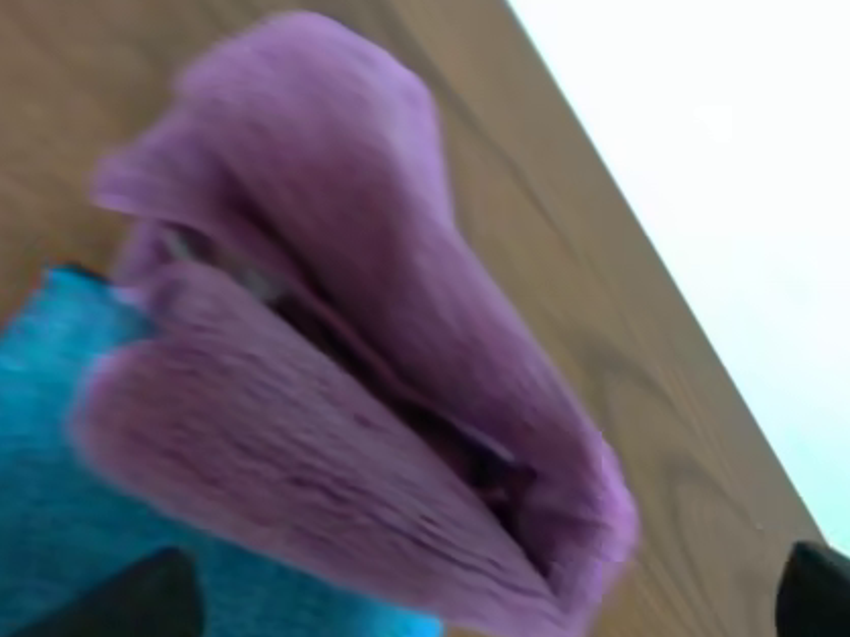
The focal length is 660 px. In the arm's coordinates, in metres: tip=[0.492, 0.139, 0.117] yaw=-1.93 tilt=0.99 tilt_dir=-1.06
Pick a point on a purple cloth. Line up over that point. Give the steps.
Purple cloth: pixel (342, 420)
Where the gripper would land: (287, 554)
Offset right in the image ≈ 0.007 m
Offset up in the image ≈ 0.026 m
Image right, in the arm's axes = (cos(yaw), sin(yaw)) = (cos(-1.93), sin(-1.93)) = (-0.352, -0.936)
Image up, in the arm's axes = (-sin(yaw), cos(yaw)) = (0.936, -0.352)
Move = offset right × image right + offset up × image up = 0.007 × (-0.352, -0.936) + 0.026 × (0.936, -0.352) = (0.022, -0.016) m
Target = tip + move = (0.492, 0.139) + (0.022, -0.016) = (0.514, 0.123) m
Length of the move = √(0.022² + (-0.016)²) = 0.027 m
Lined up before the move (within 0.02 m)? 0.027 ≥ 0.02, so no
